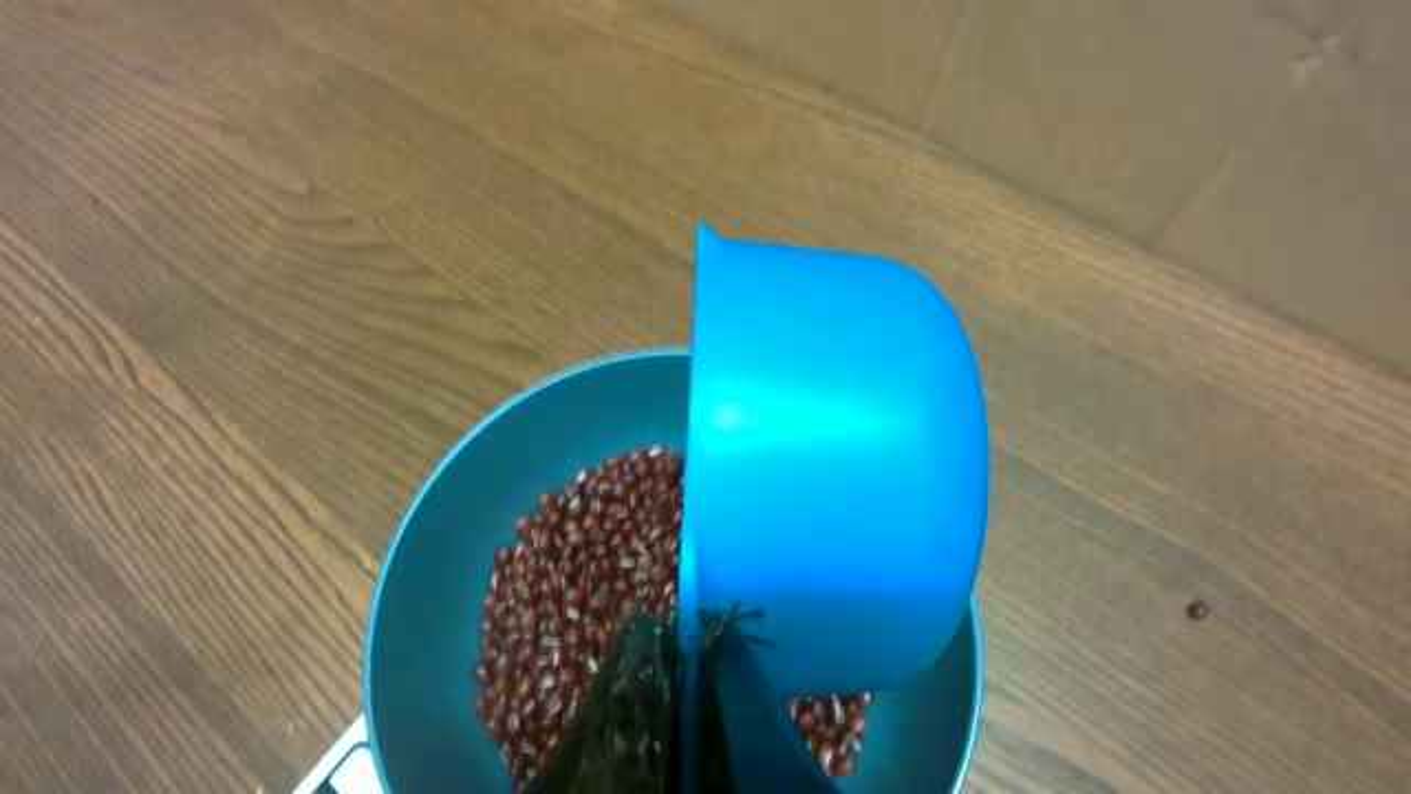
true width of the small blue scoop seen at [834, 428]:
0.043 meters
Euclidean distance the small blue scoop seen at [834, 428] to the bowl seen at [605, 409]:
0.156 meters
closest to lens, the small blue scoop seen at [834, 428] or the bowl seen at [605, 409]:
The small blue scoop
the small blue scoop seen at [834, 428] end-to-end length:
0.067 meters
